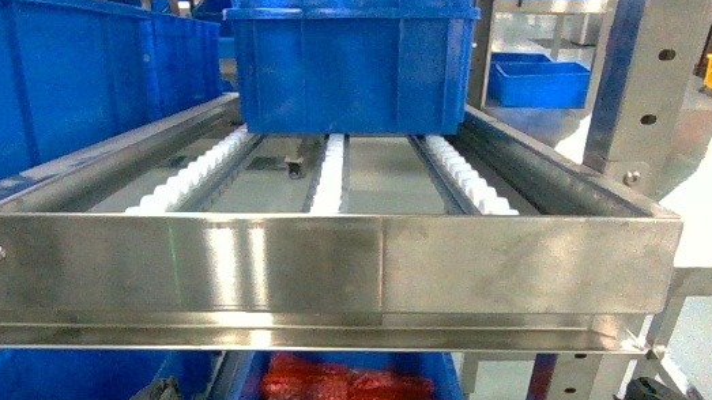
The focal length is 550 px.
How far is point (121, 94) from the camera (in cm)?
72.0
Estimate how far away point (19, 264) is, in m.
0.35
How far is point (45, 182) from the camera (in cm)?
42.7
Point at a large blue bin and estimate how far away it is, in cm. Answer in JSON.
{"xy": [317, 71], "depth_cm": 77.6}
